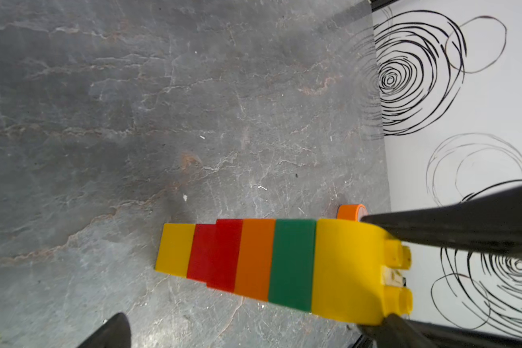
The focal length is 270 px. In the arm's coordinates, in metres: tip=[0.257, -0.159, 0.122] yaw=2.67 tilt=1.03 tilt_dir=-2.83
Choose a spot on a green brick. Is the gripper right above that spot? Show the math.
Green brick: pixel (291, 283)
Where the gripper would land: (115, 279)
Error right in the image ~ 0.012 m
Error up in the image ~ 0.011 m
Image right, in the arm's axes = (cos(yaw), sin(yaw)) = (cos(2.67), sin(2.67)) = (-0.891, 0.454)
Image up, in the arm's axes = (-sin(yaw), cos(yaw)) = (-0.454, -0.891)
Move = error right * image right + error up * image up = 0.012 * (-0.891, 0.454) + 0.011 * (-0.454, -0.891) = (-0.016, -0.004) m
Target = tip + move = (0.257, -0.159) + (-0.016, -0.004) = (0.241, -0.163) m
Distance to move = sqrt((-0.016)**2 + (-0.004)**2) = 0.016 m
Lined up (within 0.02 m)? 0.016 < 0.02, so yes
